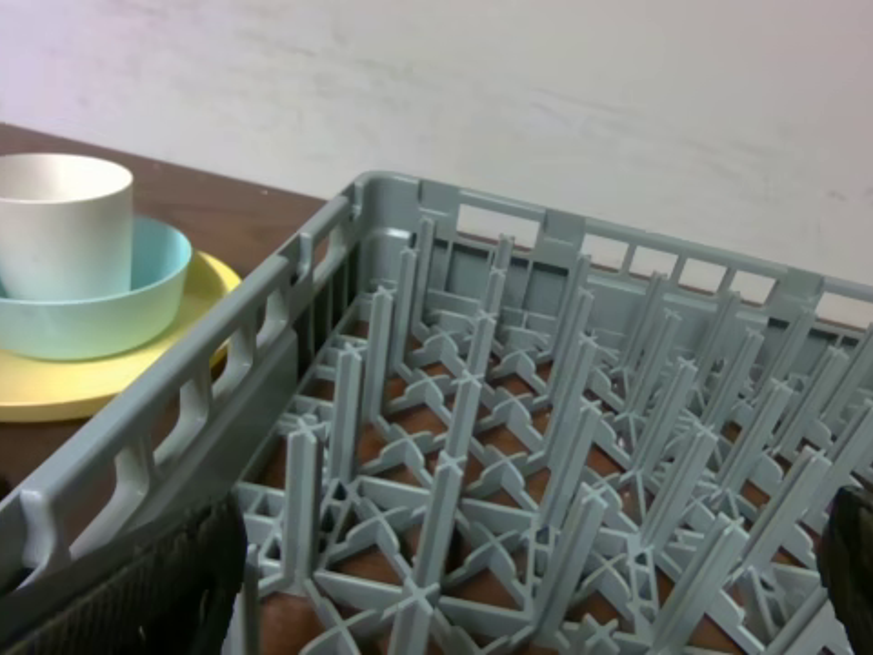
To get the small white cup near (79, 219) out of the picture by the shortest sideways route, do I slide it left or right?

Left.

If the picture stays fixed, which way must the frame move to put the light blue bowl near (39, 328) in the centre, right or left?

Left.

